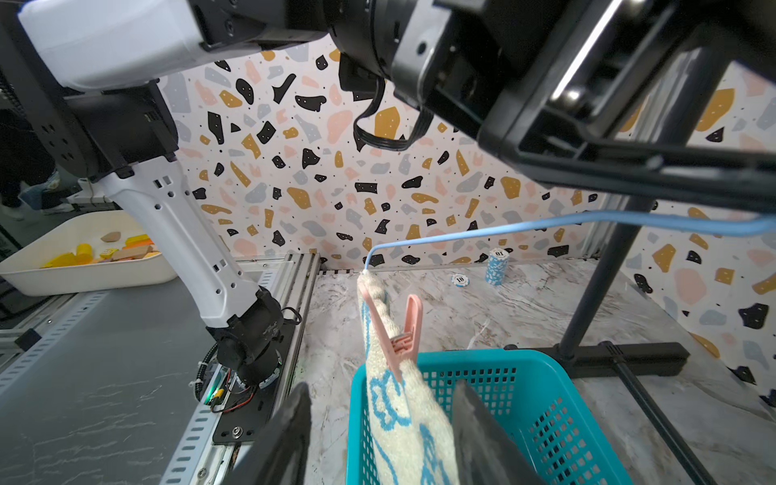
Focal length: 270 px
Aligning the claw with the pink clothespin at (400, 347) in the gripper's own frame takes 0.4 inches right and 1.7 inches down.
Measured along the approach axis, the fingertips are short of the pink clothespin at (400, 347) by 2.4 inches.
